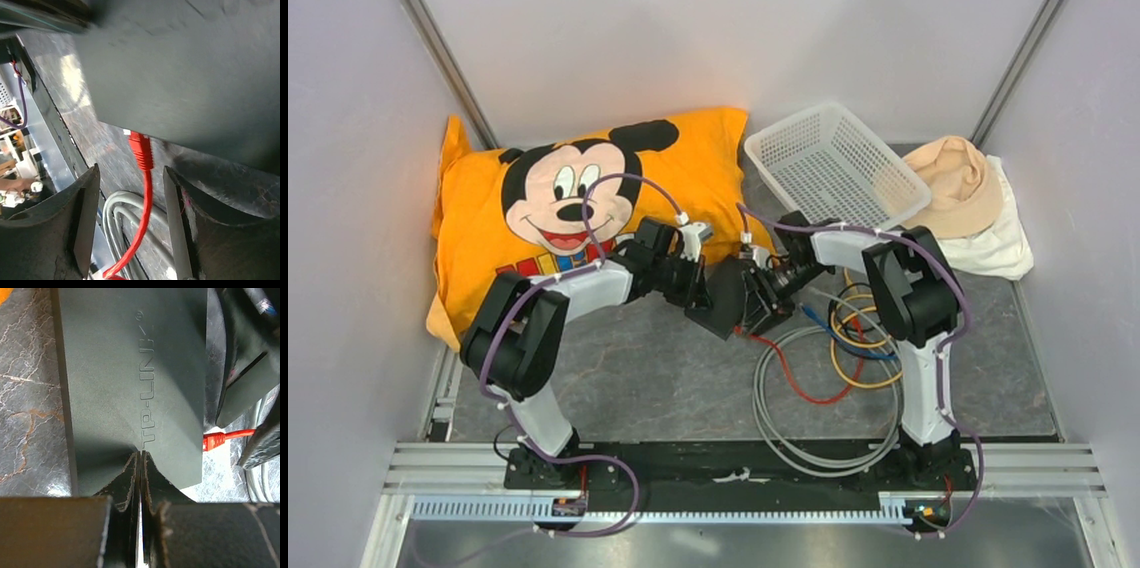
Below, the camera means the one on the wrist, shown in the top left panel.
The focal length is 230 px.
sideways move needed to align with the red plug near column 140, row 150? Answer: 0.5 centimeters to the right
Approach-axis distance from fingertips to the red plug near column 140, row 150, please. Answer: 0.7 centimeters
